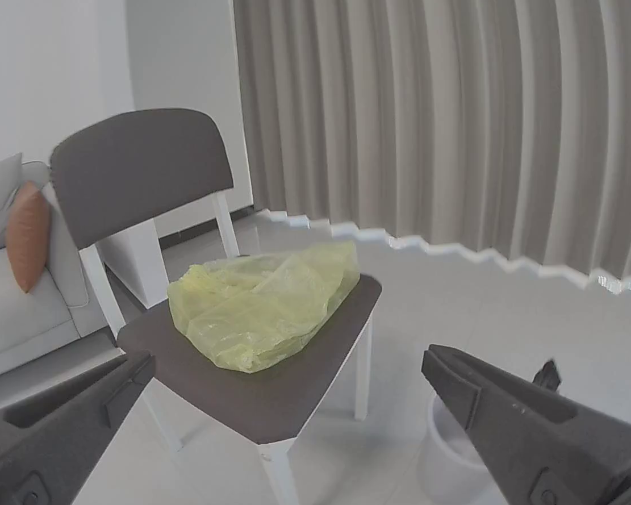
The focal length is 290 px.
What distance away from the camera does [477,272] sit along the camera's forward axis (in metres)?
1.504

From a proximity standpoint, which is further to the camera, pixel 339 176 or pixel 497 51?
pixel 339 176

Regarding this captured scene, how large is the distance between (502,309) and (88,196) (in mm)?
1629

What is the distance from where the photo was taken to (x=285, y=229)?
2.300 metres

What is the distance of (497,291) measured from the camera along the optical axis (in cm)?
144.0

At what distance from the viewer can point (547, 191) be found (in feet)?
3.764

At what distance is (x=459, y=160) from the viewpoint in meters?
1.412

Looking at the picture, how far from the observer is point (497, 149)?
1261 mm

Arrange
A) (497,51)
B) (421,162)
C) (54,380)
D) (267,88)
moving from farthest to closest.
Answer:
(267,88), (421,162), (497,51), (54,380)

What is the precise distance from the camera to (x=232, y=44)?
183.5 centimetres

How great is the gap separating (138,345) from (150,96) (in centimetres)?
169.8

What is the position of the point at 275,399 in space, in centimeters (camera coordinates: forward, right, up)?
(37.9, -4.9, -19.9)

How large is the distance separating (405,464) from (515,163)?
4.192 ft

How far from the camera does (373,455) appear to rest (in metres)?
0.712

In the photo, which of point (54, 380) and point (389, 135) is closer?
point (54, 380)

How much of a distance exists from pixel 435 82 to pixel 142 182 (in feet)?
4.665

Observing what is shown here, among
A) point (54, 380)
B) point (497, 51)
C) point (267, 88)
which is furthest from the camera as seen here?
point (267, 88)

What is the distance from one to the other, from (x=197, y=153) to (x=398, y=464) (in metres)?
0.912

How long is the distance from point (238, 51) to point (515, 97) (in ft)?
6.429

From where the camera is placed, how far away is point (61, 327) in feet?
2.675

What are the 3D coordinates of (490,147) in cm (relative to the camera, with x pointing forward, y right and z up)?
(125.8, 85.0, 47.0)

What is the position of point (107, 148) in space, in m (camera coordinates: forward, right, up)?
(0.427, -0.373, 0.178)
